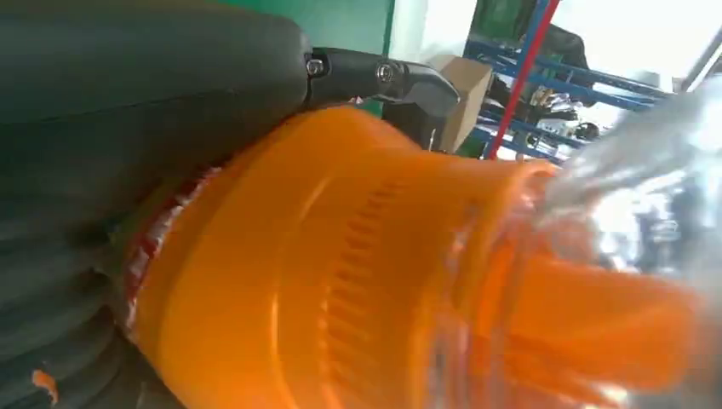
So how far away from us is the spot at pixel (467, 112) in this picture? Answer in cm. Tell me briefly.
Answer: Depth: 99.0 cm.
